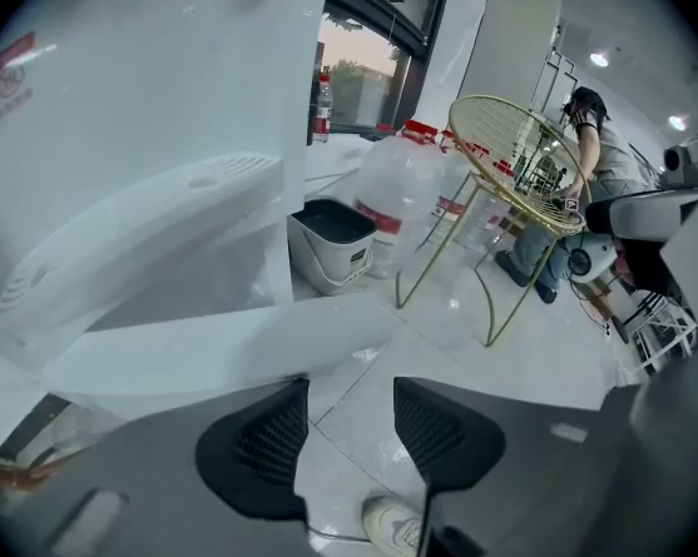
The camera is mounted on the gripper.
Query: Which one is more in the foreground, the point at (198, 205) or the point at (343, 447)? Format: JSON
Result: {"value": "point at (198, 205)"}
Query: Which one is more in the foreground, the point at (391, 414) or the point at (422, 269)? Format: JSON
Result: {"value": "point at (391, 414)"}
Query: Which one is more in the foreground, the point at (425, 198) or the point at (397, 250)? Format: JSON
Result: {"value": "point at (425, 198)"}
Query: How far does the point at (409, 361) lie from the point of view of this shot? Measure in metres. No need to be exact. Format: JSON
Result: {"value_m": 0.50}
